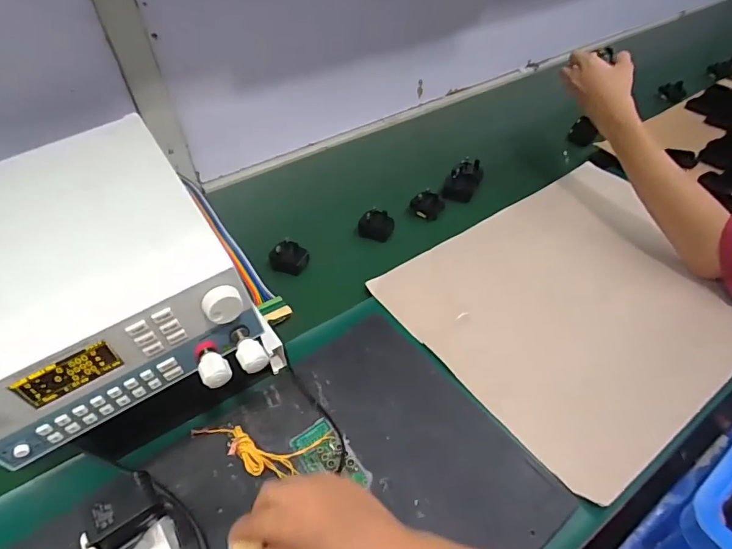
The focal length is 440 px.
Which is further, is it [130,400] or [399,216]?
[399,216]

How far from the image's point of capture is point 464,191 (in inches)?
29.47

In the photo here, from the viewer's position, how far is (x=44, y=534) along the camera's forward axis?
398mm

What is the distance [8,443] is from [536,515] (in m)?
0.430

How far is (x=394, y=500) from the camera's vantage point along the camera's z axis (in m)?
0.406

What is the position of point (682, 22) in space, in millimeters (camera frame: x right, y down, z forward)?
(1157, -921, 1615)

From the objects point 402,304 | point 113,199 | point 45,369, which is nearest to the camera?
point 45,369

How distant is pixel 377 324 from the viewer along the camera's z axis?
54.0 centimetres

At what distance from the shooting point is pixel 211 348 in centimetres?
37.3

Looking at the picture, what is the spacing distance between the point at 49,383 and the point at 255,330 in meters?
0.150

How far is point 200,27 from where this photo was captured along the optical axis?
683 millimetres

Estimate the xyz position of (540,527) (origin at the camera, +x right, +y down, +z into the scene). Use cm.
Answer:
(15.3, 22.2, 38.9)

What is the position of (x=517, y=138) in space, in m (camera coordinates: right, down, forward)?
(0.317, -0.285, 0.924)

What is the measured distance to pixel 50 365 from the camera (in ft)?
1.012

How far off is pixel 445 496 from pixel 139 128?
53.3cm

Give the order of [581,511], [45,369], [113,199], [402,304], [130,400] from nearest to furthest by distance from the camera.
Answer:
[45,369], [130,400], [581,511], [113,199], [402,304]

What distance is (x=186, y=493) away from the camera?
0.417m

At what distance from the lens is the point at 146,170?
0.485 meters

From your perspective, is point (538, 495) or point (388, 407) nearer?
point (538, 495)

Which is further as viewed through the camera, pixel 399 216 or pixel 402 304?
pixel 399 216

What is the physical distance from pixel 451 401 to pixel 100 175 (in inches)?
18.01

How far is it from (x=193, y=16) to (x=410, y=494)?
0.713 metres

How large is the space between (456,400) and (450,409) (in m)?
0.012
